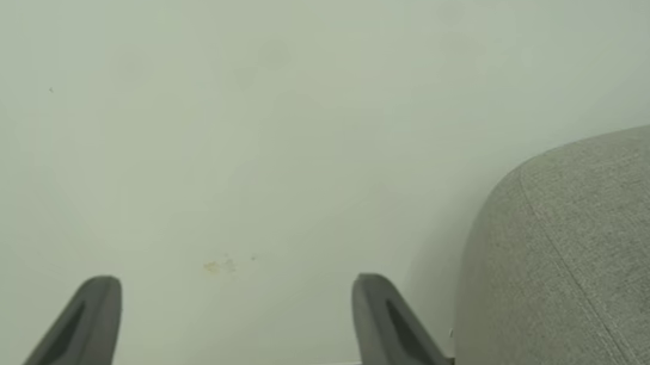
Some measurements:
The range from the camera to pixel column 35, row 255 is 60.6 cm.
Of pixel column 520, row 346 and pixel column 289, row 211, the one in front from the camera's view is pixel column 520, row 346.
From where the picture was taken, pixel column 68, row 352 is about 8.4 cm away.
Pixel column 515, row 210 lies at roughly 42.9 cm from the camera.
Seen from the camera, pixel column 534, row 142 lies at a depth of 54.3 cm.
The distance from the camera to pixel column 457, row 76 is 52.0 cm.
